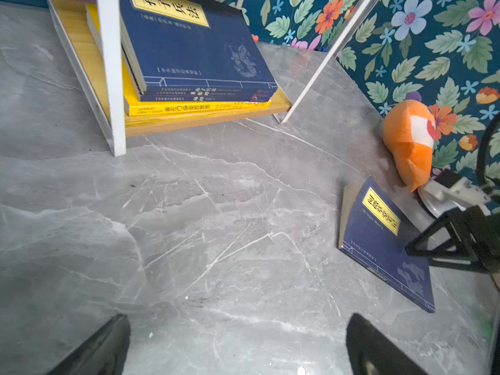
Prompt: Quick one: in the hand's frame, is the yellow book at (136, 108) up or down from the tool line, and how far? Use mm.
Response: 65 mm up

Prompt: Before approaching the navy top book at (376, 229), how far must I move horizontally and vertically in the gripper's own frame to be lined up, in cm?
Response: 22.6 cm right, then 11.1 cm down

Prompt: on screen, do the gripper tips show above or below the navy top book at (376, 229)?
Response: Below

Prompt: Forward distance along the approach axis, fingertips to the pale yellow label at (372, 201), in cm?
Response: Approximately 26.2 cm

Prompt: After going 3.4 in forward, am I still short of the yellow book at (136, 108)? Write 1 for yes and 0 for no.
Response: 1

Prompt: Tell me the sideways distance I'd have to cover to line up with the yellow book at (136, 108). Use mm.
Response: 102 mm left

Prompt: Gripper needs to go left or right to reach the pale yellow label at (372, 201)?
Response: Right

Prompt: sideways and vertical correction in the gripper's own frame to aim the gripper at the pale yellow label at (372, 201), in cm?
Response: 22.4 cm right, then 7.8 cm down

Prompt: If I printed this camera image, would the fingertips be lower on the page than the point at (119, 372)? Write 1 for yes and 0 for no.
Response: 0

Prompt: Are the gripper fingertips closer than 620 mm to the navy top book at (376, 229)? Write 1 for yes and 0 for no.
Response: 1

